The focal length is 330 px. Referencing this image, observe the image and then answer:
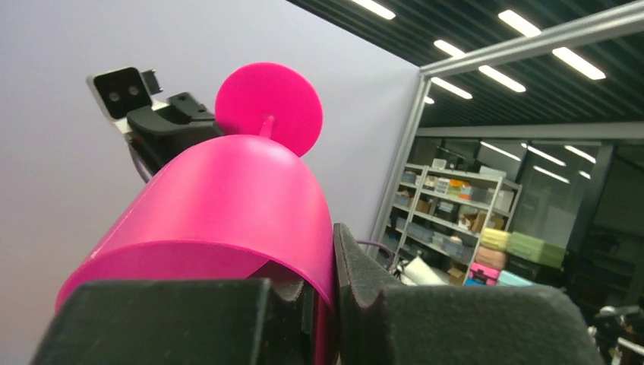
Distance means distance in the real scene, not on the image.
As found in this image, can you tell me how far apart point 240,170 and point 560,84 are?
3.811 meters

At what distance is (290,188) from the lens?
4.13 inches

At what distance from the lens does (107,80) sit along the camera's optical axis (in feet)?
0.976

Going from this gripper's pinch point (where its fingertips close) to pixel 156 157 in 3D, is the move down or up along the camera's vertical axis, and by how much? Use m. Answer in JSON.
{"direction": "up", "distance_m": 0.043}

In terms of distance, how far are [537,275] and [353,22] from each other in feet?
10.206

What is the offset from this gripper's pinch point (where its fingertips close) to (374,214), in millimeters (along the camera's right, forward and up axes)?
(129, 765, -60)

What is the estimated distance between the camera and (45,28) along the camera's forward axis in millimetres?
611

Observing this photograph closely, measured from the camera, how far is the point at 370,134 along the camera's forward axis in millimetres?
880

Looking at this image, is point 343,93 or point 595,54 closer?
point 343,93

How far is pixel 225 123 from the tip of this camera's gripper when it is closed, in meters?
0.121

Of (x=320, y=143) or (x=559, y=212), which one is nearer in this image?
(x=320, y=143)

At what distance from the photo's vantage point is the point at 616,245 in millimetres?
3152

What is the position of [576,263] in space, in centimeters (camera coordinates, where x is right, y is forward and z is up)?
(252.7, 328.6, -78.6)

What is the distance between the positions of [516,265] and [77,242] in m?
3.770

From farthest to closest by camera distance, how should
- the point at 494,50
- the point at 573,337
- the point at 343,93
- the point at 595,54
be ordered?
the point at 595,54 → the point at 343,93 → the point at 494,50 → the point at 573,337

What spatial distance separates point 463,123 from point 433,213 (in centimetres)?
142.2

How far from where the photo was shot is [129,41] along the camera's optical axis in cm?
66.1

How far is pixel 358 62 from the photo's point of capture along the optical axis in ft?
2.756

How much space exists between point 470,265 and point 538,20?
2564mm

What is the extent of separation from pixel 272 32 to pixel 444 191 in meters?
4.237

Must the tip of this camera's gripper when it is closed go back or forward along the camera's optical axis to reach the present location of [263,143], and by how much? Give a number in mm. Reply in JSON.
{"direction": "back", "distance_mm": 30}

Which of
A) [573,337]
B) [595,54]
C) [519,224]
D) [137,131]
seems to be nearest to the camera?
[573,337]

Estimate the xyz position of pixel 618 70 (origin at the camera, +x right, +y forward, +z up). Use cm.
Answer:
(234.1, 260.9, 92.9)

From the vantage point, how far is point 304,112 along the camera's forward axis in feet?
0.730

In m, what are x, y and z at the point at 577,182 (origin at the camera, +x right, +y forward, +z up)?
(2.799, 3.630, 0.033)

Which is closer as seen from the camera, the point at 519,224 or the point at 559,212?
the point at 559,212

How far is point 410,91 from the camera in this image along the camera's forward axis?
2.967 ft
